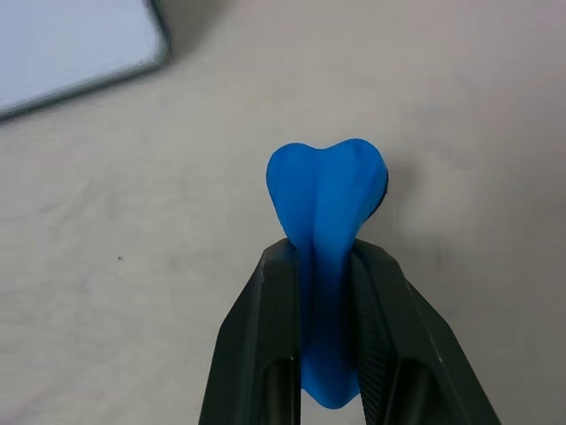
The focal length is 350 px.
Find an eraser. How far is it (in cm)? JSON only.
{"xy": [327, 190], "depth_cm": 9.1}
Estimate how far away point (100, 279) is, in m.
0.126
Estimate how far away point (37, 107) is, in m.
0.144
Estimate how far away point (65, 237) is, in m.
0.130
